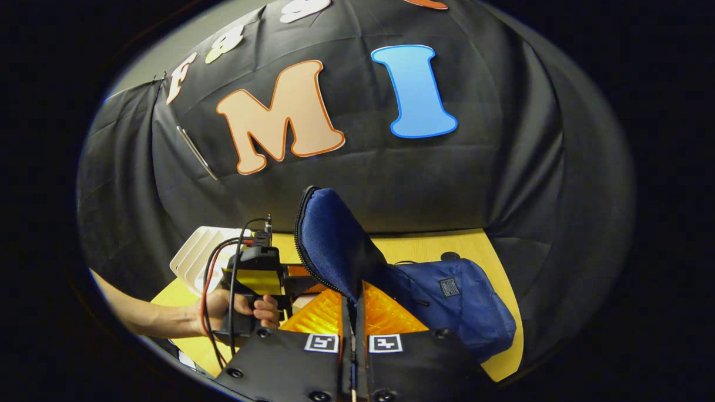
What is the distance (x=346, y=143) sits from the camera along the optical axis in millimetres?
439

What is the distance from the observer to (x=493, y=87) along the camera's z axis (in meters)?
0.275

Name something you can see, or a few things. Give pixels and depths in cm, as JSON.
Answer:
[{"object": "yellow wooden table", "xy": [451, 243], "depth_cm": 48.6}, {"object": "white slotted book rack", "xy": [201, 252], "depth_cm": 38.7}]

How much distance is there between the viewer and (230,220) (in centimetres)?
74.3

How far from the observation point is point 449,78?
306mm

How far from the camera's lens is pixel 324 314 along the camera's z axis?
0.289 ft

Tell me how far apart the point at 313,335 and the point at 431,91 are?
0.477 m

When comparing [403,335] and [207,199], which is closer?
[403,335]

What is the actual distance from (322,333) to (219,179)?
777 millimetres

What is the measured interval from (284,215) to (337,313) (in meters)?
0.603

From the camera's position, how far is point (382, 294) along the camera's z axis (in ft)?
0.365

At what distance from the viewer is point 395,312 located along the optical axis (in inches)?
3.55

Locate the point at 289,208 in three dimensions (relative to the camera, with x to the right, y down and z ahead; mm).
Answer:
(-232, 29, 611)

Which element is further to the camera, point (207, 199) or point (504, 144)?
point (207, 199)

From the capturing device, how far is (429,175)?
0.440m

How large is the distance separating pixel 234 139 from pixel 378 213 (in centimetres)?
52.7

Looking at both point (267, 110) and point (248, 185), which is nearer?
point (267, 110)

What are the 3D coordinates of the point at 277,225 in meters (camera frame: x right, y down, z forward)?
(-0.314, 0.109, 0.687)
